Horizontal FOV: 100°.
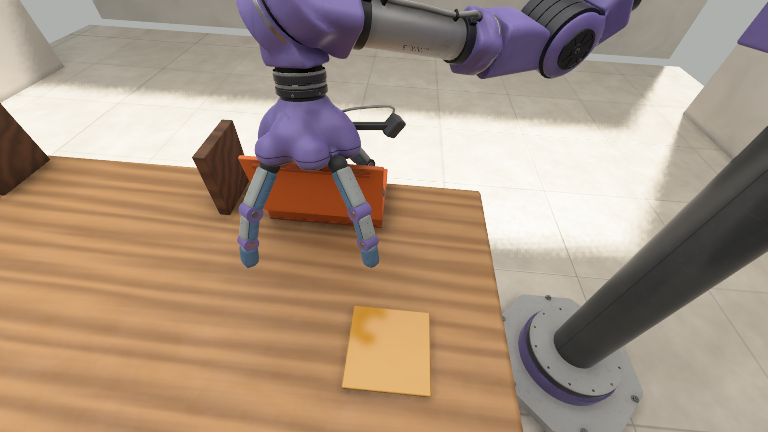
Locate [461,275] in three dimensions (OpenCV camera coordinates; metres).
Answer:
(0.135, 0.104, 0.564)

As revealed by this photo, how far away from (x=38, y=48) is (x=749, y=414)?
474.5 centimetres

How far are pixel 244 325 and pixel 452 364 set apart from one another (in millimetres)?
313

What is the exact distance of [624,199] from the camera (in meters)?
1.906

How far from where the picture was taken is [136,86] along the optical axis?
2595 millimetres

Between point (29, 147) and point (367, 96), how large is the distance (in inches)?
86.73

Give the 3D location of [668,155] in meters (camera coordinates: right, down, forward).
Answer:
(1.961, -0.417, 2.230)

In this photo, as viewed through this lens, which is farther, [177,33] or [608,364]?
[177,33]

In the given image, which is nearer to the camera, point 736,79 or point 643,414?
point 643,414

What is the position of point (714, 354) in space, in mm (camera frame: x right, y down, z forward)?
(1327, 556, 1299)

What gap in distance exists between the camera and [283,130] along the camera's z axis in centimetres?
35.2

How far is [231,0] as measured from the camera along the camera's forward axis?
336.9cm

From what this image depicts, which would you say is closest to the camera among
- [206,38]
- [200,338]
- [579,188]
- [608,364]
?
[200,338]

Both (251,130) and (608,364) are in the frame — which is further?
(251,130)

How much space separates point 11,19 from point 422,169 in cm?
321.1

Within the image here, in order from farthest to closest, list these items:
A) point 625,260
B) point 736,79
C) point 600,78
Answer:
point 600,78, point 736,79, point 625,260

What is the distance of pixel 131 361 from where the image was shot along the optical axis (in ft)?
1.469

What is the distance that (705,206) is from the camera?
2.104 feet

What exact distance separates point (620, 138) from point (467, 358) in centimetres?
258.8

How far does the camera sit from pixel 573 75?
10.055 feet

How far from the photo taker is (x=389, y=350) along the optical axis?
466mm

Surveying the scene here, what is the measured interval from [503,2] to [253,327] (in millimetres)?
3793

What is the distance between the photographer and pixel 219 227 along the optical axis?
615 millimetres
